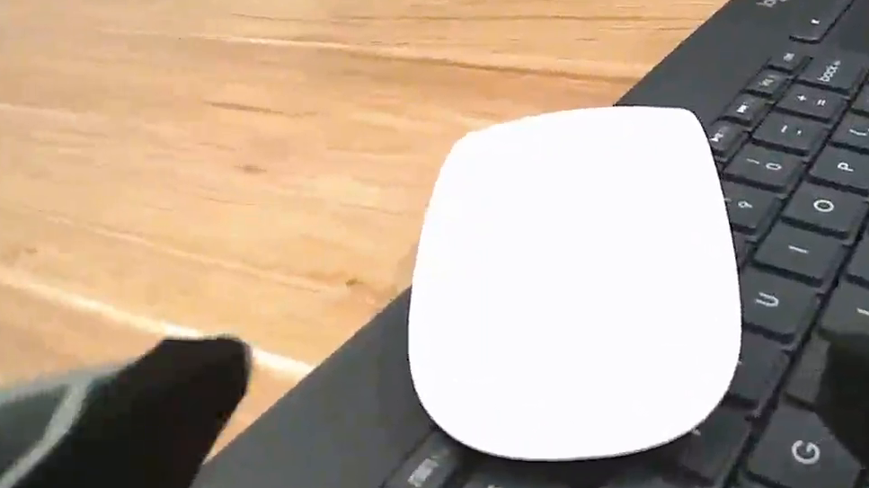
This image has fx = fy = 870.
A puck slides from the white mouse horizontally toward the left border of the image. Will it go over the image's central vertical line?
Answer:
yes
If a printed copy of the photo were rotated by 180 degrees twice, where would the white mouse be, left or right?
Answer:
right
